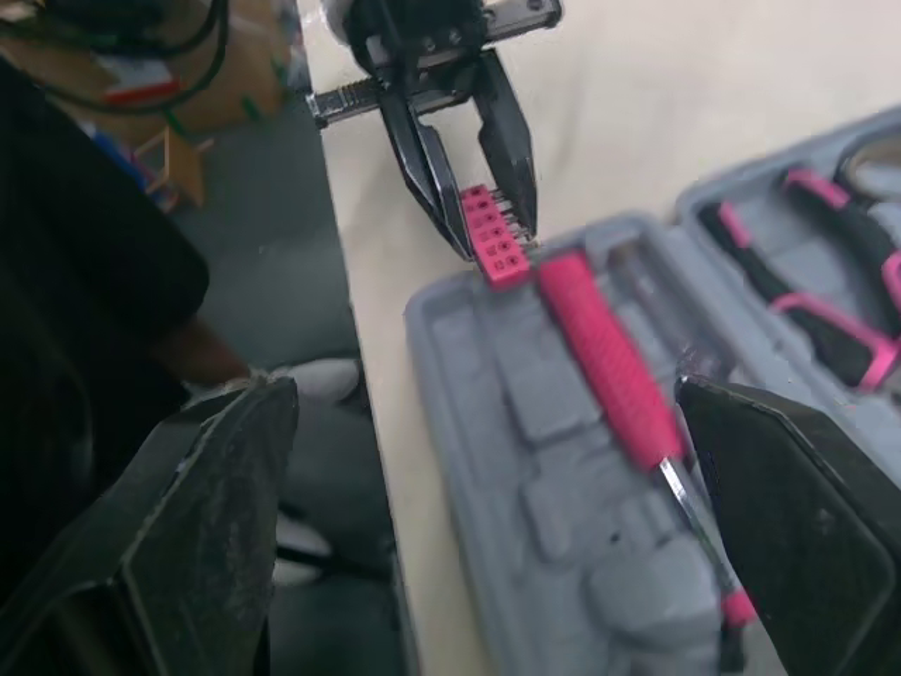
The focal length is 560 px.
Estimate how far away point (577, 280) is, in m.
0.235
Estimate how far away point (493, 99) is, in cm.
23.1
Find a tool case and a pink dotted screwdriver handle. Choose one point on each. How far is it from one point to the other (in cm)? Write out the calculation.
Tool case: pixel (593, 580), depth ≈ 17.7 cm
Pink dotted screwdriver handle: pixel (639, 416), depth ≈ 19.6 cm
Gap across the image ≈ 5.5 cm
Depth gap = 19.6 - 17.7 = 1.9 cm
Distance = sqrt(gap across the image^2 + depth gap^2) = sqrt(5.5^2 + 1.9^2) = 5.8 cm
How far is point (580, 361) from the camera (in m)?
0.220
